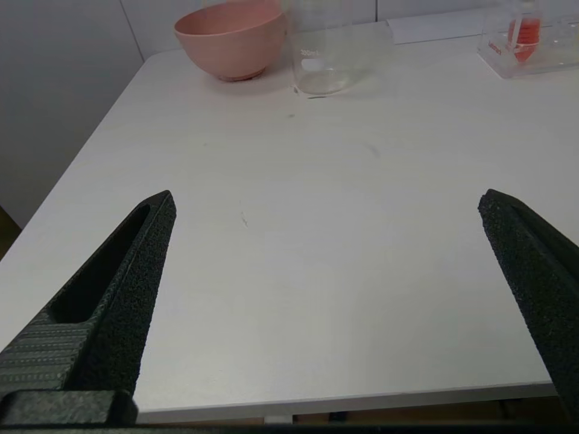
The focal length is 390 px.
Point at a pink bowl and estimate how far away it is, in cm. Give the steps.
Pixel: (229, 35)
Edges: (184, 48), (285, 34)
Apparent size = sqrt((285 - 184)^2 + (48 - 34)^2) = 102 px
True size ≈ 12.8 cm
Distance from the camera = focal length * true size / apparent size = 390 * 12.8 / 102 = 48.9 cm
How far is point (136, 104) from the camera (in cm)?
49.9
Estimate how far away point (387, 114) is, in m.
0.404
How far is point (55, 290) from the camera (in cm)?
28.9
